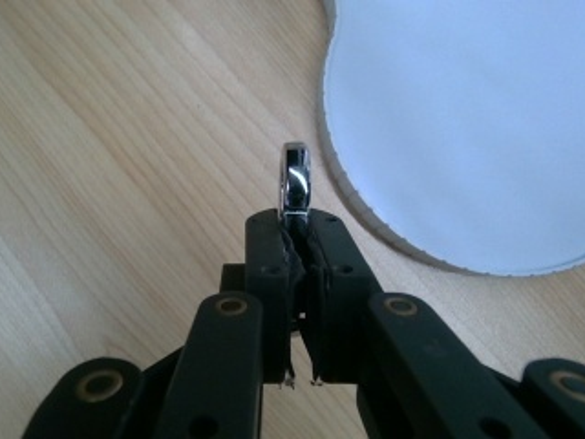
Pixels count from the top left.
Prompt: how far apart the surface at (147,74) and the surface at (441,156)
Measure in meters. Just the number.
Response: 0.150

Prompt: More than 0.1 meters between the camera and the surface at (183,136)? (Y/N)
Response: Y.

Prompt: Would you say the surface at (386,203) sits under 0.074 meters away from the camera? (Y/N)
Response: N.

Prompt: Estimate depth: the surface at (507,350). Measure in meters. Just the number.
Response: 0.196

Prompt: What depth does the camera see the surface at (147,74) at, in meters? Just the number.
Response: 0.197

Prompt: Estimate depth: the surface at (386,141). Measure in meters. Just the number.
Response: 0.190

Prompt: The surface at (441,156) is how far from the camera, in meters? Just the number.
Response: 0.192

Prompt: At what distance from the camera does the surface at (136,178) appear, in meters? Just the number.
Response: 0.189

